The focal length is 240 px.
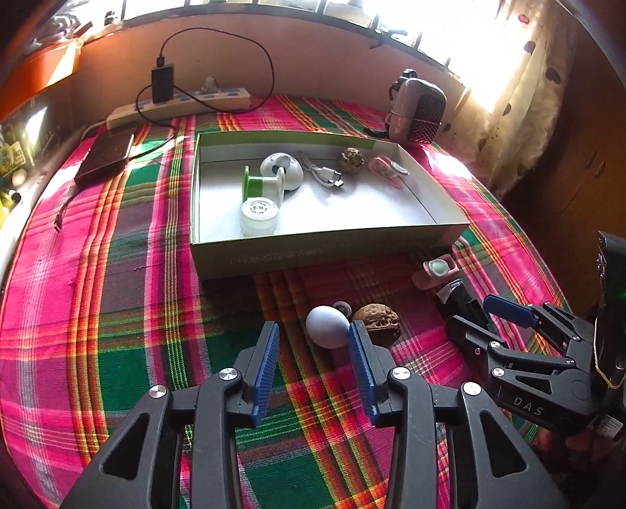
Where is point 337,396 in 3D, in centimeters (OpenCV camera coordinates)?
(1.3, 7.2, 12.0)

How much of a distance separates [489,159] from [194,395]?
0.95 metres

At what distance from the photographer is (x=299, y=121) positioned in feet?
1.10

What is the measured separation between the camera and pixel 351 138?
0.25 m

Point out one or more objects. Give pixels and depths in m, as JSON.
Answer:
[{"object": "white egg", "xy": [327, 327], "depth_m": 0.122}]

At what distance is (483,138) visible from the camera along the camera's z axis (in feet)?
1.82

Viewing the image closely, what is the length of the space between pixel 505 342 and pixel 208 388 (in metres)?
0.17

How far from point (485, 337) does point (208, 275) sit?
0.18 m

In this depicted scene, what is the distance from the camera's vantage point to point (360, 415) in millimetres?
115

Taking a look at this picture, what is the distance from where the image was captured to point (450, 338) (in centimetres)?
15.6

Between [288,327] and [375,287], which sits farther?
[375,287]

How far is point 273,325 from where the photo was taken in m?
0.11

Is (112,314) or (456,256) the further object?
(456,256)

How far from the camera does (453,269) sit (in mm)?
174

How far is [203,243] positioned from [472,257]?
257mm

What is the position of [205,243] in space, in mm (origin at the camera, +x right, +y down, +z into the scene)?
(-56, -12, 116)

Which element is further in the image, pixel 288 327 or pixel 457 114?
pixel 457 114

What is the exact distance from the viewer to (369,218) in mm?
215
